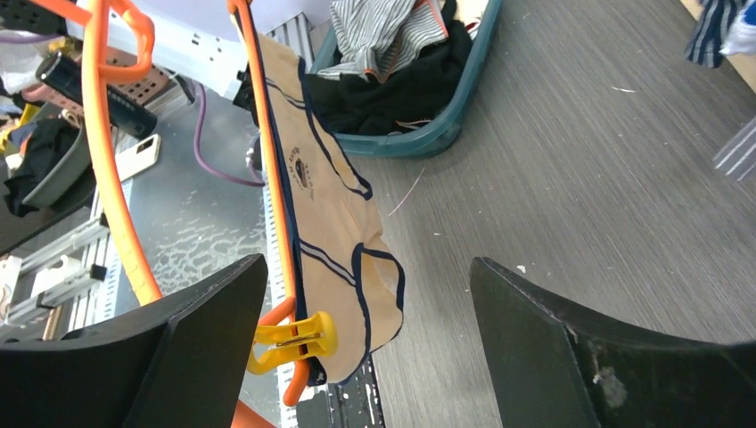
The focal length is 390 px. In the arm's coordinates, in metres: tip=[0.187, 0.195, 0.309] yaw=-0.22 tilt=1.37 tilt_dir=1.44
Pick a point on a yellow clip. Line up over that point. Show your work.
Yellow clip: at (303, 339)
Going straight down, the gripper lands at: (484, 359)
Error right in the image ≈ -0.038 m
Error up in the image ≈ -0.022 m (measured in the arm's xy plane; from this camera angle, the point appears above the landing spot)
Image right, in the arm's axes = (cos(yaw), sin(yaw)) = (cos(-0.22), sin(-0.22)) = (0.976, -0.218)
Image up, in the arm's axes = (-sin(yaw), cos(yaw)) = (0.218, 0.976)
Move = error right × image right + error up × image up = -0.038 × (0.976, -0.218) + (-0.022) × (0.218, 0.976) = (-0.042, -0.013) m
Target = tip + move = (0.187, 0.195) + (-0.042, -0.013) = (0.145, 0.182) m
Distance to move = √((-0.042)² + (-0.013)²) = 0.044 m
Already lined up (within 0.02 m)? 0.044 ≥ 0.02, so no
